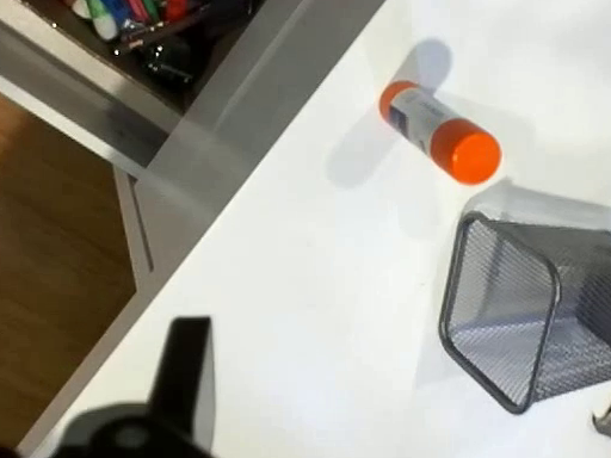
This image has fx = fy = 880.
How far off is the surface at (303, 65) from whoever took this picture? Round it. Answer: approx. 55 centimetres
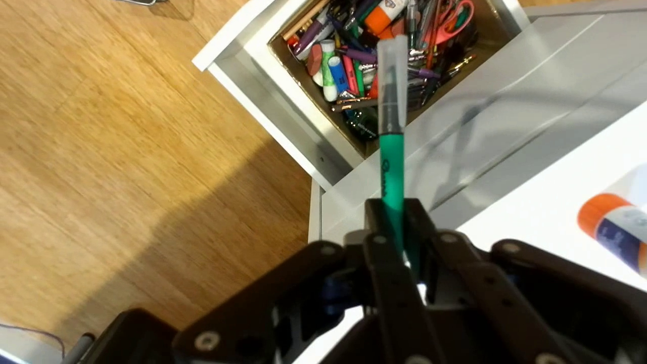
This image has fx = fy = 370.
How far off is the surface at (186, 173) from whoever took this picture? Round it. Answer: approx. 100 centimetres
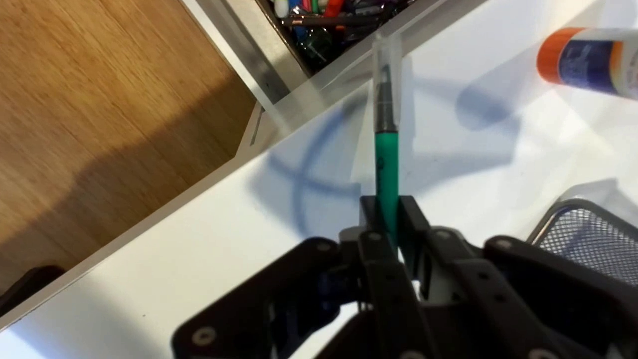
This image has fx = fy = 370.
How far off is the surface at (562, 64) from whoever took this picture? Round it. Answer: approx. 17 centimetres
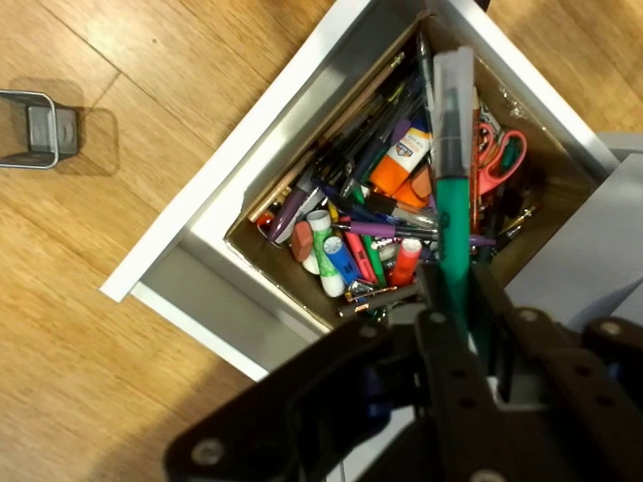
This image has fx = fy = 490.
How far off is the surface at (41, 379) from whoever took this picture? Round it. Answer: approx. 90 centimetres
